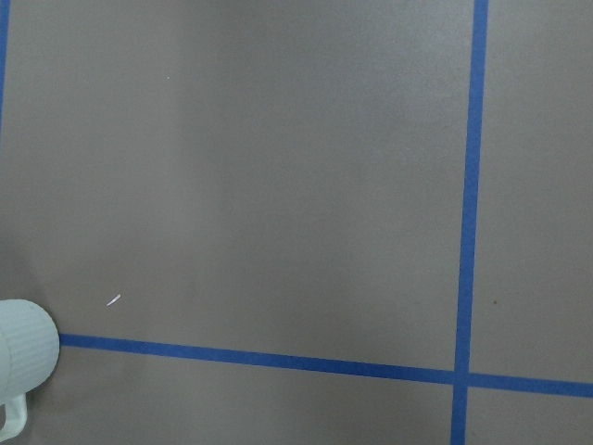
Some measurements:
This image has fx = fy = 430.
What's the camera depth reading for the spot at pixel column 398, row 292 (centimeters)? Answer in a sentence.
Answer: The spot at pixel column 398, row 292 appears at a camera distance of 31.9 centimeters.
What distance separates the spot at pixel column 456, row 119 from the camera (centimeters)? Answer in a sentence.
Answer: From where the picture was taken, the spot at pixel column 456, row 119 is about 31.8 centimeters away.
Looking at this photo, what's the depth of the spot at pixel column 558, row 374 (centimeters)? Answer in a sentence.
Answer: Relative to the camera, the spot at pixel column 558, row 374 sits at a depth of 30.2 centimeters.
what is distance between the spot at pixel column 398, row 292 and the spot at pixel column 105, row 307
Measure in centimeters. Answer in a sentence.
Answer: A string stretched from the spot at pixel column 398, row 292 to the spot at pixel column 105, row 307 would measure 23.6 centimeters.
